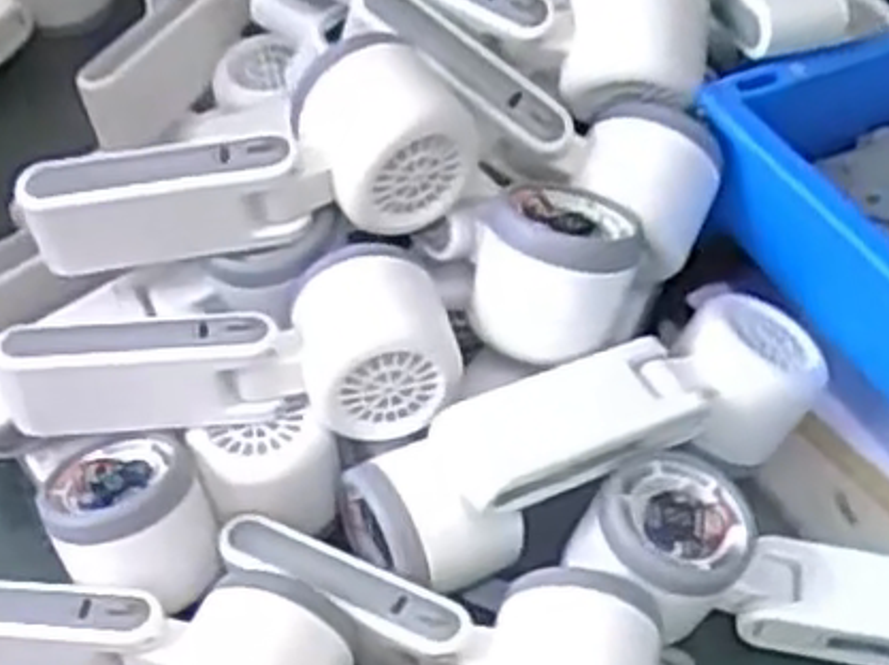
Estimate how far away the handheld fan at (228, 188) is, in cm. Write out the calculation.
Edges: (51, 269), (464, 104)
Actual span ≈ 17.6 cm
Apparent span = √((464 − 51)² + (269 − 104)²) = 445 px
Focal length ≈ 1330 px
Distance = focal length × actual span ÷ apparent span = 1330 × 17.6 ÷ 445 = 52.6 cm
